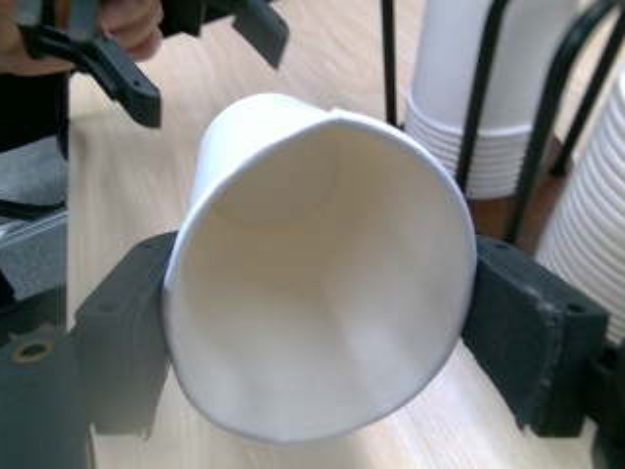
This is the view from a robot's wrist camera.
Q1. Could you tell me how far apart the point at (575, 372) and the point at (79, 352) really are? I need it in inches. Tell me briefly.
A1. Straight line: 3.1 inches.

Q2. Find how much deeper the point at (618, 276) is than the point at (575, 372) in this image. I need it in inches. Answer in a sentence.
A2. It's 2.9 inches farther away.

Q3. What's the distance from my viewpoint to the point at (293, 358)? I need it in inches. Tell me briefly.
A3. Depth: 4.1 inches.

